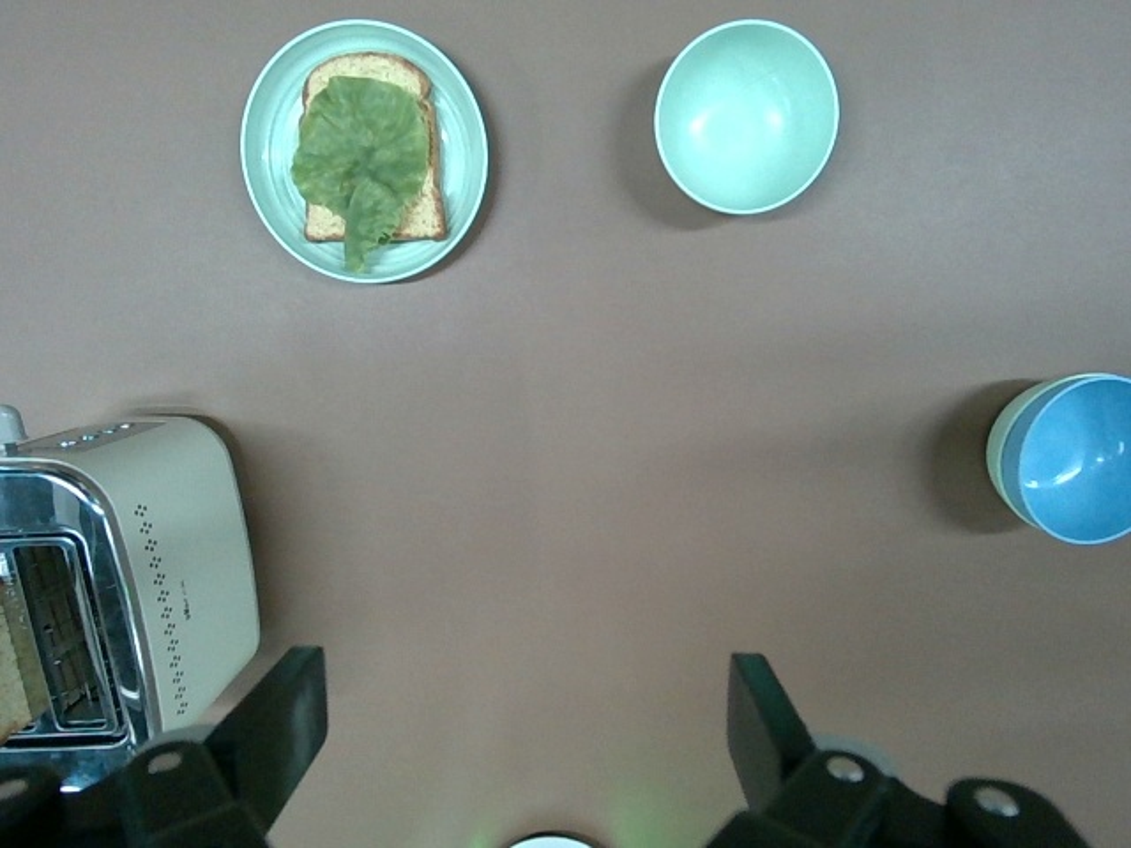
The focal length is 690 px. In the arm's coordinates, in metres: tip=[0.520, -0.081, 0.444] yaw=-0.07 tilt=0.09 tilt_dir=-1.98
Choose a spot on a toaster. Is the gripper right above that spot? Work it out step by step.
Toaster: at (128, 575)
Going straight down, the gripper lands at: (575, 413)
Error right in the image ~ -0.305 m
Error up in the image ~ -0.085 m
Image right, in the arm's axes = (cos(yaw), sin(yaw)) = (cos(-0.07), sin(-0.07)) = (0.998, -0.070)
Image up, in the arm's axes = (-sin(yaw), cos(yaw)) = (0.070, 0.998)
Move = error right * image right + error up * image up = -0.305 * (0.998, -0.070) + (-0.085) * (0.070, 0.998) = (-0.310, -0.063) m
Target = tip + move = (0.520, -0.081) + (-0.310, -0.063) = (0.210, -0.144) m
Distance to move = sqrt((-0.310)**2 + (-0.063)**2) = 0.316 m
Lined up (within 0.02 m)? 0.316 >= 0.02, so no
